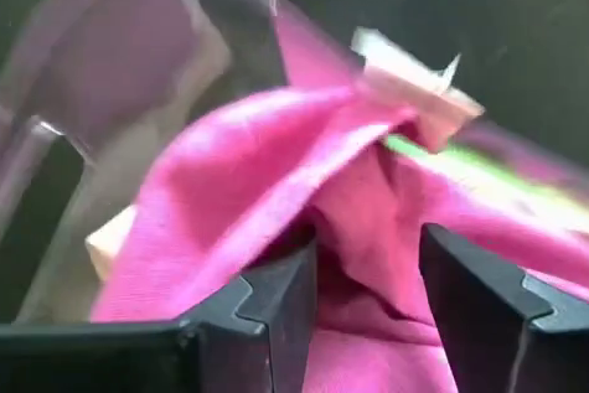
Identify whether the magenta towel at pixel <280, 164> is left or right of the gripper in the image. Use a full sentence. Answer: In the photo, the magenta towel at pixel <280, 164> is found to the left of the gripper.
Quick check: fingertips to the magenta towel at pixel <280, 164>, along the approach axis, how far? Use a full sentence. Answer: To be level with the magenta towel at pixel <280, 164>, the gripper must still advance 6 millimetres.
